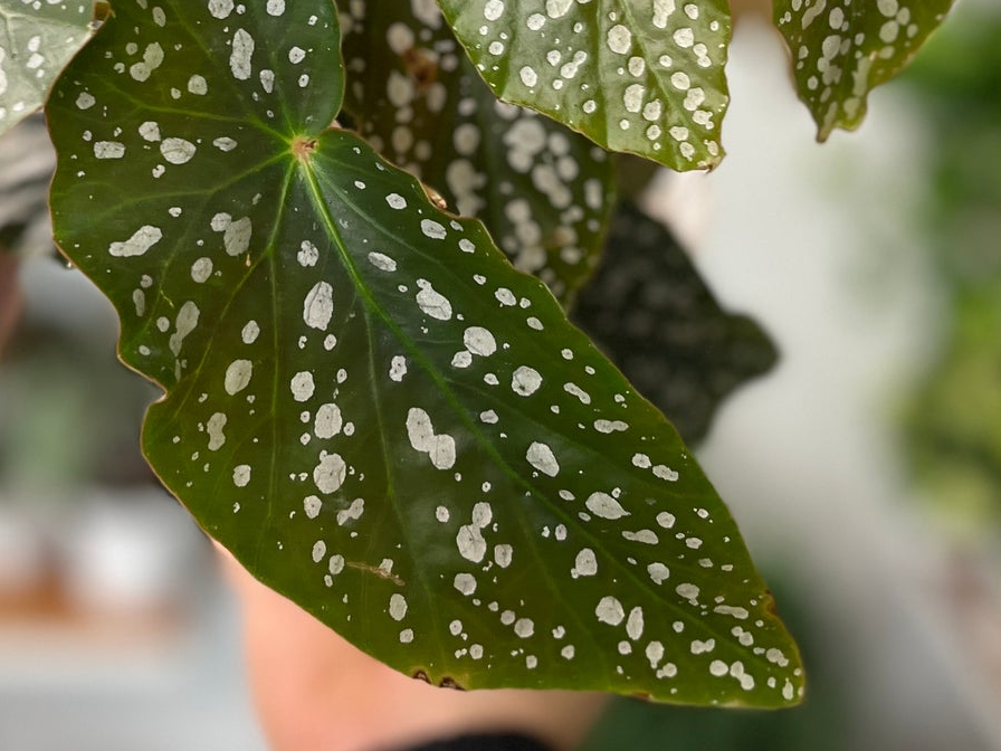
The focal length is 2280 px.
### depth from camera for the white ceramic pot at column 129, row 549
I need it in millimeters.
1791 millimeters

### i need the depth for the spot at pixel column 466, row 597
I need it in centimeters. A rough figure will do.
52 centimeters

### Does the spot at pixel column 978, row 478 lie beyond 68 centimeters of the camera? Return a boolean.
True

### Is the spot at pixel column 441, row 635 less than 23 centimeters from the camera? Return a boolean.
False

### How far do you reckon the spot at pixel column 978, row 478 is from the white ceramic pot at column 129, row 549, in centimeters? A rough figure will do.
65 centimeters

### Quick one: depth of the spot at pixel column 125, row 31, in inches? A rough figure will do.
21 inches

